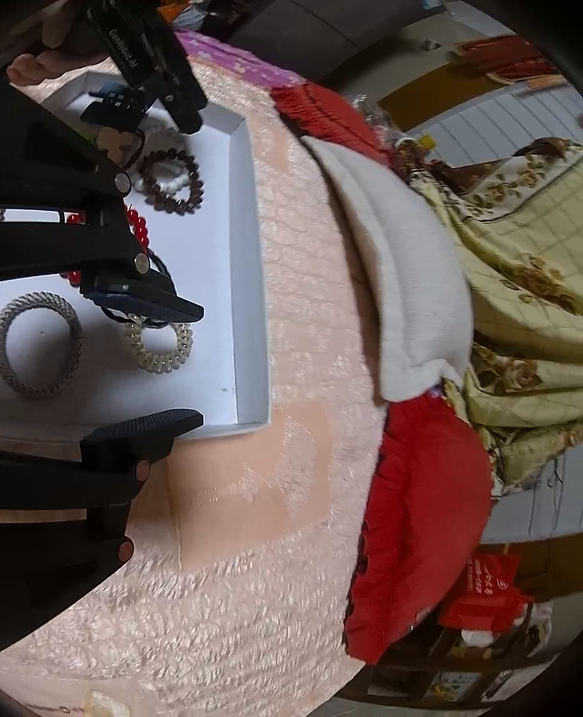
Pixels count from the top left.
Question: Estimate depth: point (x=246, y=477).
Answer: 17.2 cm

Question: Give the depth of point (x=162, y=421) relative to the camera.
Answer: 9.6 cm

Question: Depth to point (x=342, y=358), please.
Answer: 26.7 cm

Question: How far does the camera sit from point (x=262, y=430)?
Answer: 18.7 cm

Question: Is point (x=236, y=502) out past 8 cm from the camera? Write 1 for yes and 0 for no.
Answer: 1

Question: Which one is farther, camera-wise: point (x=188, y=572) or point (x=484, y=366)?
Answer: point (x=484, y=366)

